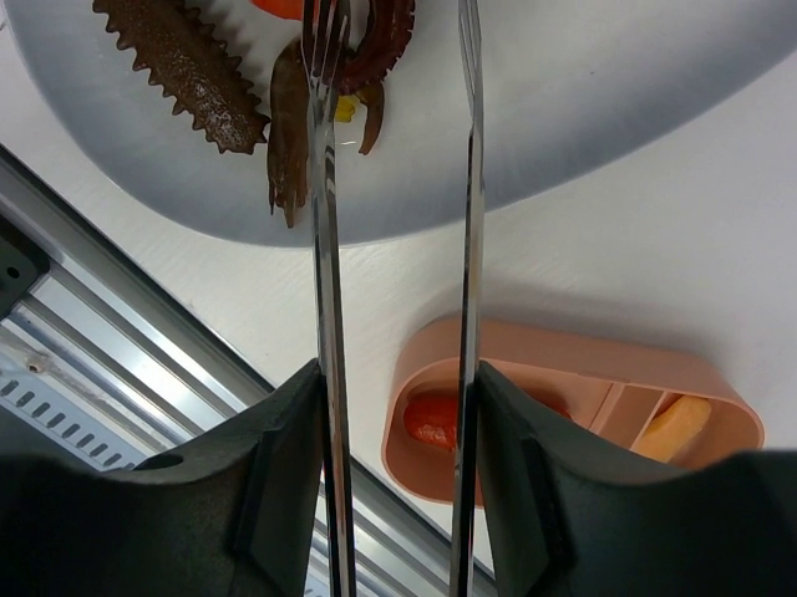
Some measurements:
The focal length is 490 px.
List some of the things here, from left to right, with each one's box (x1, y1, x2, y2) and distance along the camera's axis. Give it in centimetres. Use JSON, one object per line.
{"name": "gray plate", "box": [5, 0, 797, 246], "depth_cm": 19.3}
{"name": "brown serrated toy", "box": [93, 0, 269, 154], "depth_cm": 17.6}
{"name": "brown toy shrimp", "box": [268, 40, 309, 228], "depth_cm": 19.7}
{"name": "pink plastic container", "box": [382, 318, 763, 502], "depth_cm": 27.3}
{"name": "orange toy food", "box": [403, 393, 570, 451], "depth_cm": 26.2}
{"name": "orange toy food", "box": [634, 396, 711, 463], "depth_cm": 27.3}

